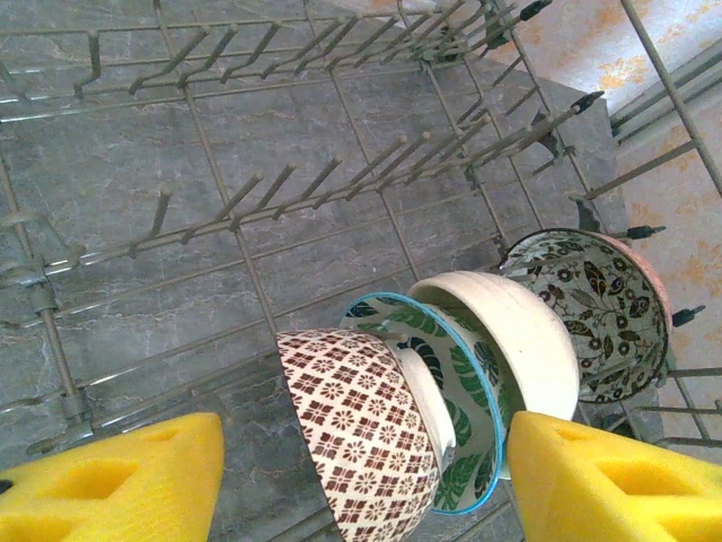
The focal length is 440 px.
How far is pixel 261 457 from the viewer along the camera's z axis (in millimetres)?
278

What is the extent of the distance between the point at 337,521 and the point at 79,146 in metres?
0.281

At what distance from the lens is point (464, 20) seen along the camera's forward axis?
0.407 meters

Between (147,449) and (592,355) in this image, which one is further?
(592,355)

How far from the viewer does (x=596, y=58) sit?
466mm

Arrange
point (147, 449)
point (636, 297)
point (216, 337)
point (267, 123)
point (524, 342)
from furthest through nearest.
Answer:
1. point (267, 123)
2. point (636, 297)
3. point (216, 337)
4. point (524, 342)
5. point (147, 449)

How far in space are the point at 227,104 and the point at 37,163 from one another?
133 mm

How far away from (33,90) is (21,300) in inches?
5.60

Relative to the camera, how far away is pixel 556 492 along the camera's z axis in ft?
0.237

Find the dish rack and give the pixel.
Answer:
(282, 203)

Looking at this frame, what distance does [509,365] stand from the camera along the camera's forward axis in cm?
20.1

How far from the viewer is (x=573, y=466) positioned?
0.222 feet

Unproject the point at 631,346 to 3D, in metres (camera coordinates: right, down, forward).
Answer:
(0.180, 0.053, 0.296)

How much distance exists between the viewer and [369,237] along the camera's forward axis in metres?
0.352

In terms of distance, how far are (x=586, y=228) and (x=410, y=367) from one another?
0.215m

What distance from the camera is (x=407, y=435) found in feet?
0.596

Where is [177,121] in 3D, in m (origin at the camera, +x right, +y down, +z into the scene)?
(-0.137, -0.106, 0.320)

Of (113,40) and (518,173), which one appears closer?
(113,40)
